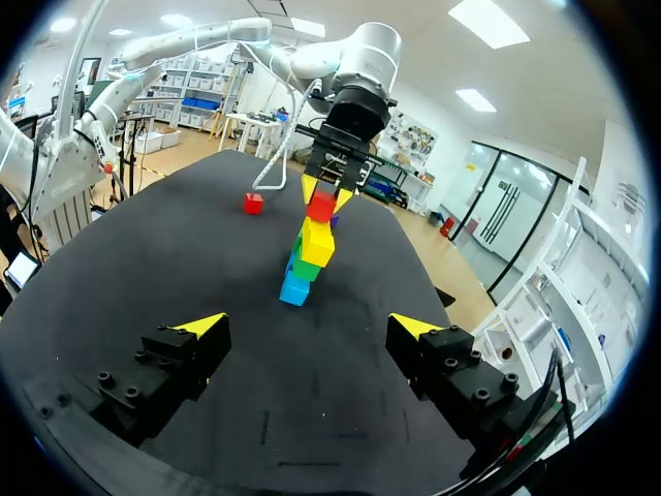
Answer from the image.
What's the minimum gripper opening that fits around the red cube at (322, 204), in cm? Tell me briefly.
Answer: 3.2 cm or so.
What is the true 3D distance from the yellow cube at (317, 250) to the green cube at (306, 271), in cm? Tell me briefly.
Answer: I get 3.5 cm.
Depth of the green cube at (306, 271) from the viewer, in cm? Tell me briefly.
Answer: It's roughly 26.8 cm from the lens.
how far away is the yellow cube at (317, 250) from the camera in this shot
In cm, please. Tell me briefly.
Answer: 25.0 cm.
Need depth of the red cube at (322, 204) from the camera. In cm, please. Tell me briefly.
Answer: It's 27.9 cm away.
